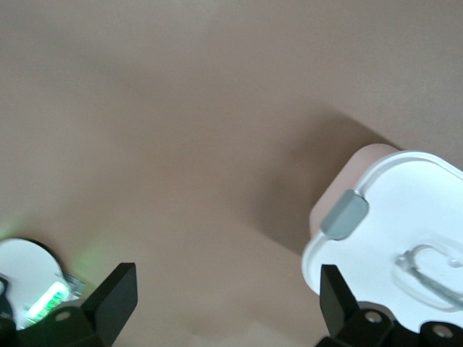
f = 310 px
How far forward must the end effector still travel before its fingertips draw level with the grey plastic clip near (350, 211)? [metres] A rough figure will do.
About 0.21 metres along the axis.
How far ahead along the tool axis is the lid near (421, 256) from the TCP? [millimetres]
Around 229 millimetres to go.
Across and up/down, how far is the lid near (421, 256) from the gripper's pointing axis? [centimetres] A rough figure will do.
You'd move 23 centimetres right and 8 centimetres down.
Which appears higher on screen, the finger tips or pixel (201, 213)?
Pixel (201, 213) is higher in the picture.
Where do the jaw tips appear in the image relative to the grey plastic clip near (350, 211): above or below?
In the image, the jaw tips are below the grey plastic clip near (350, 211).
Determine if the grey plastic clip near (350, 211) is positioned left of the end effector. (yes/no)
No
